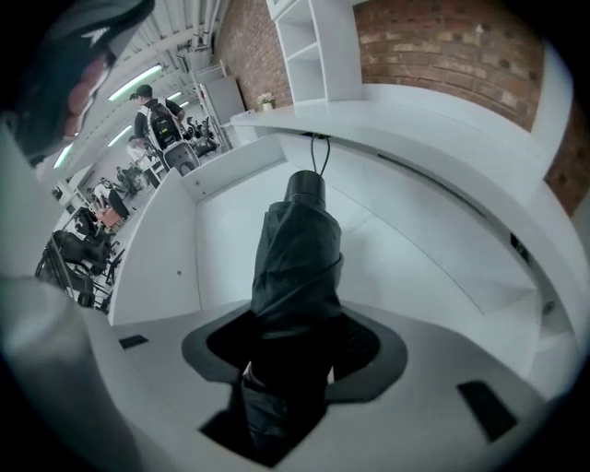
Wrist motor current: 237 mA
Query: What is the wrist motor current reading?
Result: 237 mA
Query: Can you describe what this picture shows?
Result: A fisheye view shows a folded black umbrella in front of a white desk, with brick walls, people and chairs in the background.
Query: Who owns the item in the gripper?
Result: The photo can't show that.
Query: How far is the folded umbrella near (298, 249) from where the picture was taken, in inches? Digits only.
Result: 3.2
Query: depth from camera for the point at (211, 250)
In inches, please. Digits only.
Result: 8.2
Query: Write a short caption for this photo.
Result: Folded black umbrella at a white desk
